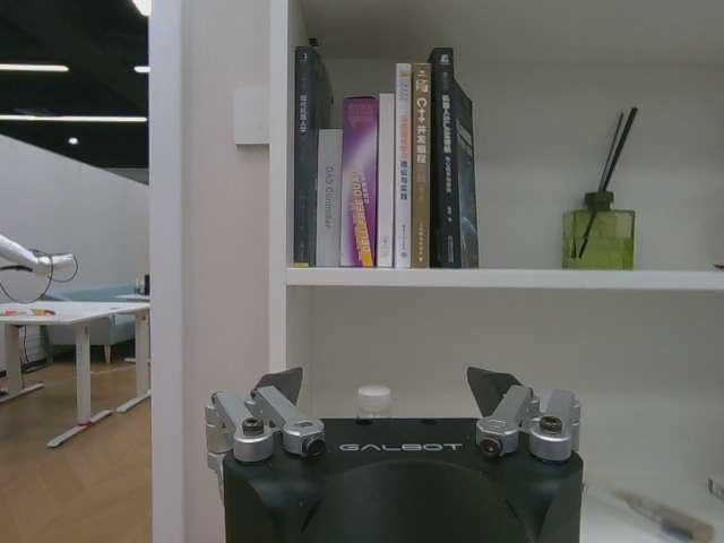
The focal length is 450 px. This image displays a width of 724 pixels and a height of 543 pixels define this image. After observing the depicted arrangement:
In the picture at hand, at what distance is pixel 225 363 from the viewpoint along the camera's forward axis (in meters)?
0.729

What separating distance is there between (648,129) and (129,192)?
5.956m

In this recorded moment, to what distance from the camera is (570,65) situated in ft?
2.263

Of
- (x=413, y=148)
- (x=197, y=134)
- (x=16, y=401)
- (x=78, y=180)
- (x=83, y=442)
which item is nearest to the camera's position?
(x=413, y=148)

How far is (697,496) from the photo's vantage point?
67.7 cm

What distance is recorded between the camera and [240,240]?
2.362 feet

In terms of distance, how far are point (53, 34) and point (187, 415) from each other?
14.505 feet

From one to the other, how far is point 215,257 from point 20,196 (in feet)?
14.464

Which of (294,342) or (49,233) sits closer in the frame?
(294,342)

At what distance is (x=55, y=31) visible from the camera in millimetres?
3743

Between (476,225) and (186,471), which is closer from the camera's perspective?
(476,225)

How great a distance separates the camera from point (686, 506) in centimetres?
65.0

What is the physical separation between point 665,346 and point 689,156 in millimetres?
307

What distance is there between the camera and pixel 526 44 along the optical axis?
0.634m

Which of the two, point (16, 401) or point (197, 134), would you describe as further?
point (16, 401)

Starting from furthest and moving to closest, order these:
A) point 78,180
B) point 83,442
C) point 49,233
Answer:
point 78,180 → point 49,233 → point 83,442

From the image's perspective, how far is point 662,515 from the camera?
603 millimetres

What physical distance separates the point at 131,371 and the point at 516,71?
4.527 m

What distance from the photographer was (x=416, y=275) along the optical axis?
0.474 metres

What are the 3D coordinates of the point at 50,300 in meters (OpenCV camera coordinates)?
(-2.908, 0.203, 4.098)

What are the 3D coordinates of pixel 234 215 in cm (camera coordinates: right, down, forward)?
(-20.8, -10.2, 71.8)

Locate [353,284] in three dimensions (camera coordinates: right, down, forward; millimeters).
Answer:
(-11, 7, 472)

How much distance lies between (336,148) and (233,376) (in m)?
0.412
